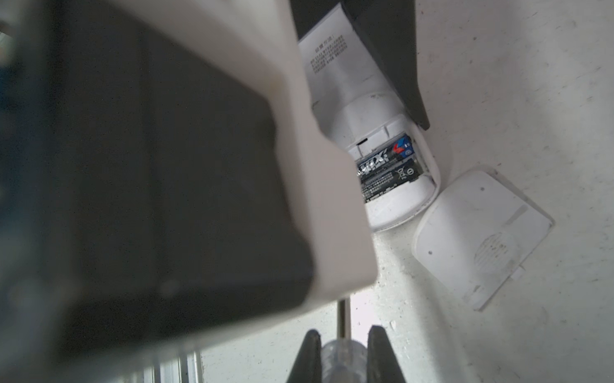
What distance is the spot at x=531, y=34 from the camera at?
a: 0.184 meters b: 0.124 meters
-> b
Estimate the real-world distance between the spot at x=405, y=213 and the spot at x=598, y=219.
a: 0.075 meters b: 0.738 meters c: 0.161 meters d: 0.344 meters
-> a
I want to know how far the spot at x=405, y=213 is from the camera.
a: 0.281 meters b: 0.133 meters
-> b
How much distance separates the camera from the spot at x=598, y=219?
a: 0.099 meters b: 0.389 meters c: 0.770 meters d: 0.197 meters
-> a
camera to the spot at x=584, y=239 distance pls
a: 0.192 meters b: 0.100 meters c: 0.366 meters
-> b
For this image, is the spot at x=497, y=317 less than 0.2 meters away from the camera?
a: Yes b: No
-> a
